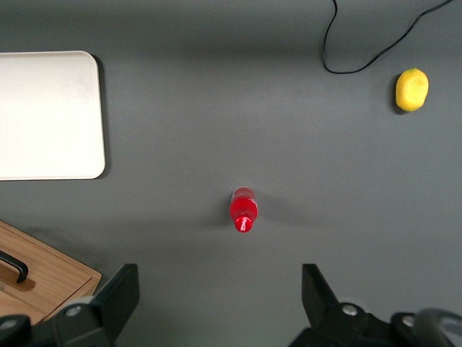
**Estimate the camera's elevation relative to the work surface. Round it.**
about 60cm

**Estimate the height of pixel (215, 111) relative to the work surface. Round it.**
about 0cm

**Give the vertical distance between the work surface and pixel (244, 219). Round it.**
about 19cm

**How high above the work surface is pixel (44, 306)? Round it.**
about 16cm

